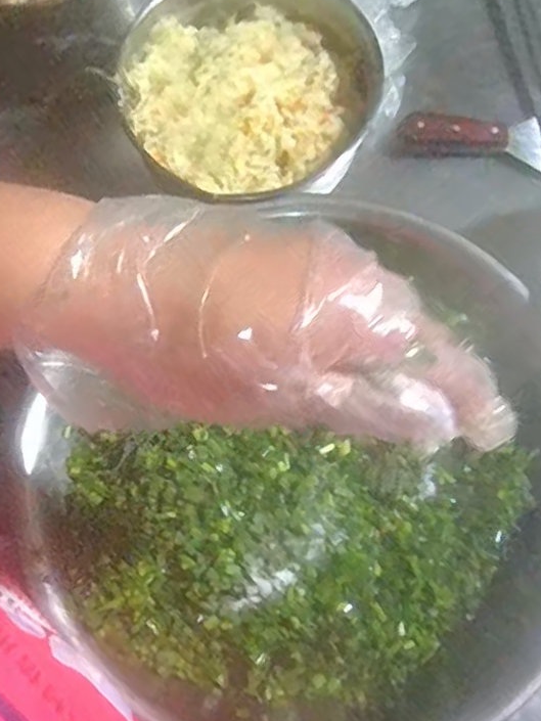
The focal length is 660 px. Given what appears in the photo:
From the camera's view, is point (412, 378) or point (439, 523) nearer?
point (412, 378)

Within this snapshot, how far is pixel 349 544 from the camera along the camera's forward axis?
1.457 feet

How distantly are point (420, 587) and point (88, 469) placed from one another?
9.82 inches

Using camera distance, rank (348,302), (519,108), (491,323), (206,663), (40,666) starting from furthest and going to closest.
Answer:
(519,108) → (491,323) → (206,663) → (40,666) → (348,302)

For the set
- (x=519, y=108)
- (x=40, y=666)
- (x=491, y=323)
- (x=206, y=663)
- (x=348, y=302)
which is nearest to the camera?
(x=348, y=302)

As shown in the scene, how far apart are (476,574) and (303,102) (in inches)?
15.04

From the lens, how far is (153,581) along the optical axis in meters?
0.425

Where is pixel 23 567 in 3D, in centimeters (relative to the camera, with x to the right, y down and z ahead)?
(-15.6, 13.1, 39.5)

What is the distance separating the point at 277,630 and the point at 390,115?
46.8 cm

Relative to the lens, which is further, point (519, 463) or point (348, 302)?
point (519, 463)

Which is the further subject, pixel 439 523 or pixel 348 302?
pixel 439 523

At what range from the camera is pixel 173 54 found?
56.1cm

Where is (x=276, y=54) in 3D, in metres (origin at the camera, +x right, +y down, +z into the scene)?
(0.004, -0.249, 0.569)

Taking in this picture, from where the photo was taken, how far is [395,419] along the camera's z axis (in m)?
0.221

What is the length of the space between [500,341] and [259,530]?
0.723 ft

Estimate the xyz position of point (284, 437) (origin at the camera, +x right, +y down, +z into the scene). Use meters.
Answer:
(0.010, 0.057, 0.472)

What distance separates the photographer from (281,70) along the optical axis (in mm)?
565

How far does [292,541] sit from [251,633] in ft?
0.221

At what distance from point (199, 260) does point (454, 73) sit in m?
0.573

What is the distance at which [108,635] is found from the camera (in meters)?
0.406

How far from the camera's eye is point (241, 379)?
8.09 inches

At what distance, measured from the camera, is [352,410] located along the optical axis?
0.218m

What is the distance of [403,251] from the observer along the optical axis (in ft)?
1.646
